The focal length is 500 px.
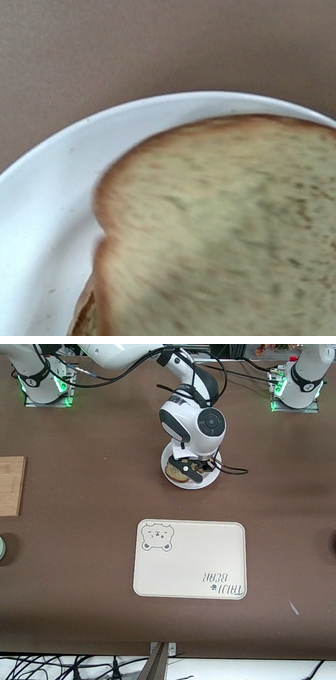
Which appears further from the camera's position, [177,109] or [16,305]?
[16,305]

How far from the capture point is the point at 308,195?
16.9 centimetres

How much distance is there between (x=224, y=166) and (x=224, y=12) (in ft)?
0.25

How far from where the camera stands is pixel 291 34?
8.43 inches

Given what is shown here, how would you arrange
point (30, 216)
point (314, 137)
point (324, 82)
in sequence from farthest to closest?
point (324, 82) > point (30, 216) > point (314, 137)

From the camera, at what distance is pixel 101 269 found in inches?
6.87

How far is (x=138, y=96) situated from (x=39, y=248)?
0.07 m

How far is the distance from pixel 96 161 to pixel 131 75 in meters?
0.04

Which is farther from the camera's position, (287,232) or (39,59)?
(39,59)

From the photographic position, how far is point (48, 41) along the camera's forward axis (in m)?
0.20

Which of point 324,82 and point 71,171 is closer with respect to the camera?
point 71,171

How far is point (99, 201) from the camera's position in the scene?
17.5cm

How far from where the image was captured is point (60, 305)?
8.58 inches

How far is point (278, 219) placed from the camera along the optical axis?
0.17 metres

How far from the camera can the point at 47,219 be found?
0.20 meters

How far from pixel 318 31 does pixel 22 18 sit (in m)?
0.12

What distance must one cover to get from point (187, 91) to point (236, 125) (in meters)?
0.05

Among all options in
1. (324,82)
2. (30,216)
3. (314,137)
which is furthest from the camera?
(324,82)

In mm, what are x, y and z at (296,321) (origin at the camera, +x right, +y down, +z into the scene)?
(46, 54, 173)

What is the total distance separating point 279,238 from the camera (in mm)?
170

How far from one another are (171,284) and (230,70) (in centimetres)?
9.5

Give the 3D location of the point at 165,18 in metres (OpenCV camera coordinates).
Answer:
(-0.001, -0.060, 0.207)

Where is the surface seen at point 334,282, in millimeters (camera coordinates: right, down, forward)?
(58, 40, 172)
